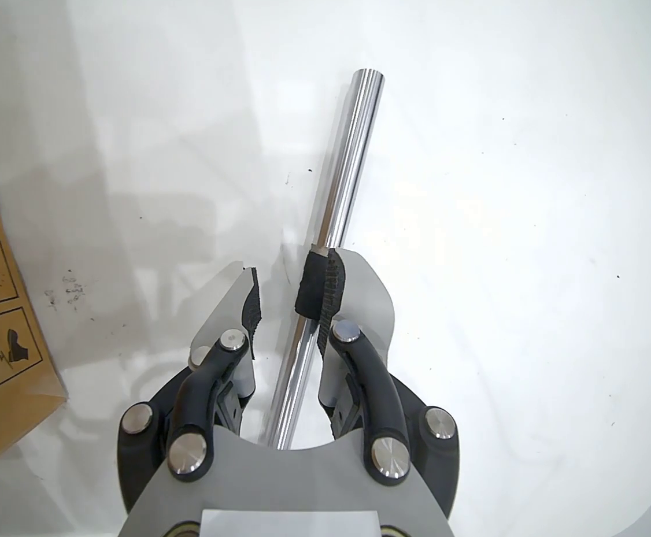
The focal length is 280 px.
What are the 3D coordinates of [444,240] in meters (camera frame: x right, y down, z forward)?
(0.065, -0.015, 0.157)

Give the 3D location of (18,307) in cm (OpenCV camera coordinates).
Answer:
(-15.8, 2.0, 12.3)

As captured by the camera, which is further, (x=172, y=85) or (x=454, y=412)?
(x=454, y=412)

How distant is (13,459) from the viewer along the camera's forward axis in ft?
0.466

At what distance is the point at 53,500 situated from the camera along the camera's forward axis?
0.149 meters

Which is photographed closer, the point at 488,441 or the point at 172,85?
the point at 172,85

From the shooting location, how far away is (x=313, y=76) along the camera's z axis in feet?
0.444

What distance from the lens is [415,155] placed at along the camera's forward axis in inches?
5.82

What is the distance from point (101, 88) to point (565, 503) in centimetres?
40.9

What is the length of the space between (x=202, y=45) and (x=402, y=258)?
0.490 ft

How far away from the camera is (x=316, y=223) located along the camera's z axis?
0.146 meters

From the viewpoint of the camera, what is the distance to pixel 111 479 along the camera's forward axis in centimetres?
15.3

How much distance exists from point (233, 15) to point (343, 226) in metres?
0.119

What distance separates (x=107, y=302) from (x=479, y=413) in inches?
9.03

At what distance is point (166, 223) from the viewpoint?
136 mm

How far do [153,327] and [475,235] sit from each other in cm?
18.6

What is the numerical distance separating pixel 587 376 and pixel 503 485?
3.68 inches

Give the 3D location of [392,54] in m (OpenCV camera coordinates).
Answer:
(0.034, -0.111, 0.139)

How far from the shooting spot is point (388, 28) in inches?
5.38

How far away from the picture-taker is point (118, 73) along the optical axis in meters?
0.123

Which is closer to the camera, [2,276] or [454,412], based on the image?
[2,276]
